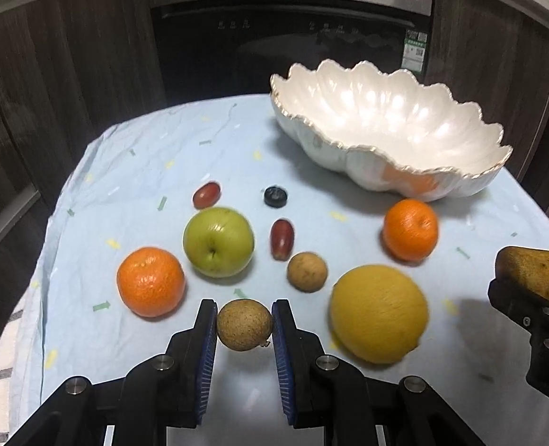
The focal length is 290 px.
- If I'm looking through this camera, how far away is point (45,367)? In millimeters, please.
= 133
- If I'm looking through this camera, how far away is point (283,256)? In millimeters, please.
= 210
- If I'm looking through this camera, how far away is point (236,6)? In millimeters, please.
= 461
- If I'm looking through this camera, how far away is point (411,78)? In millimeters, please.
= 366
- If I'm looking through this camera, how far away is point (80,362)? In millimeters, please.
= 142
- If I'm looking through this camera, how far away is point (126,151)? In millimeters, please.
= 317
